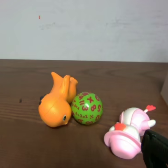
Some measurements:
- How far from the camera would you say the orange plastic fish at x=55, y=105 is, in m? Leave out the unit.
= 0.294
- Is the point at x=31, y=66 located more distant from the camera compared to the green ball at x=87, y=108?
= Yep.
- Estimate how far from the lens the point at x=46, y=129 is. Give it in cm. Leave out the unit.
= 31.6
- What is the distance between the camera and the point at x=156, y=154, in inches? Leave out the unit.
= 3.1
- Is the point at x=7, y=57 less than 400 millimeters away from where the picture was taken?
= Nope.
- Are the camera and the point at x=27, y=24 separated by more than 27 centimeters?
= Yep.
